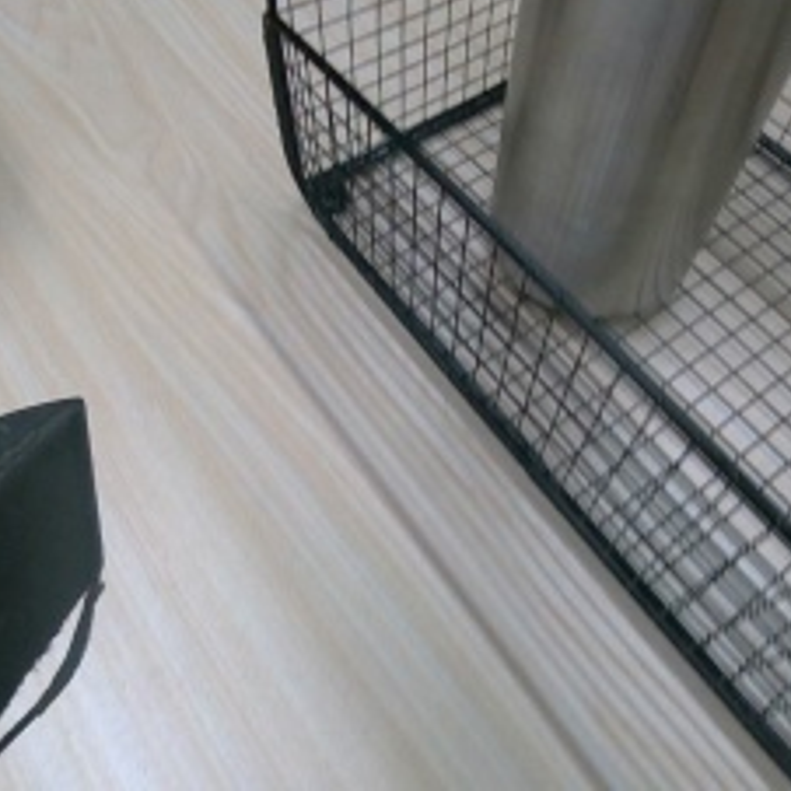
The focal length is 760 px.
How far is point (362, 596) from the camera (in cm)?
26.7
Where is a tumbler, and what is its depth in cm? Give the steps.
Pixel: (635, 110)
Edge pixels: (504, 105), (750, 142)
Size in pixels = √((750 − 504)² + (142 − 105)²) = 249 px
True size ≈ 7.9 cm
Depth = focal length × true size / size in pixels = 760 × 7.9 / 249 = 24.1 cm
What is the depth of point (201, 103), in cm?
39.6
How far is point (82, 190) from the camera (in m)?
0.367
